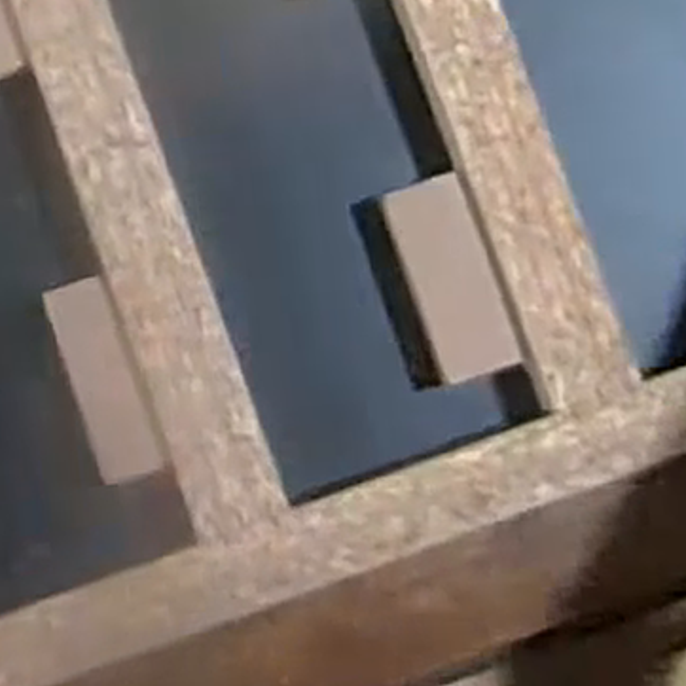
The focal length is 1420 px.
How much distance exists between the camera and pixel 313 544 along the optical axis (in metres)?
0.56

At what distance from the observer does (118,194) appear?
55.3 centimetres

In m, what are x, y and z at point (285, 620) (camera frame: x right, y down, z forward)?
(-0.023, 0.108, 0.570)

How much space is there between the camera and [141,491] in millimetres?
555

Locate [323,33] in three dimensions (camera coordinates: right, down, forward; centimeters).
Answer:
(-0.8, -12.9, 58.4)

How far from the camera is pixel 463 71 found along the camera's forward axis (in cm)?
56.5

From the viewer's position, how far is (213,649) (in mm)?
564

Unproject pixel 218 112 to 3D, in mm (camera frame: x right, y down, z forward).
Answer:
(-52, -97, 588)

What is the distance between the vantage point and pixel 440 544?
567mm

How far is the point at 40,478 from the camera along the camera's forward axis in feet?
1.84

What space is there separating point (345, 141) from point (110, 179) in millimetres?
102

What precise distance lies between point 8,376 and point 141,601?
10.3 cm

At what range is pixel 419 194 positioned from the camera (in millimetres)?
575

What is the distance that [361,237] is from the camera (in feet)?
1.94

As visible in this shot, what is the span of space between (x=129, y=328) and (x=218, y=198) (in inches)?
2.92

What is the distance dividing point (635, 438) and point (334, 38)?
0.658 ft

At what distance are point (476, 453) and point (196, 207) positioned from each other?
6.00 inches

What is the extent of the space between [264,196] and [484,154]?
0.09m
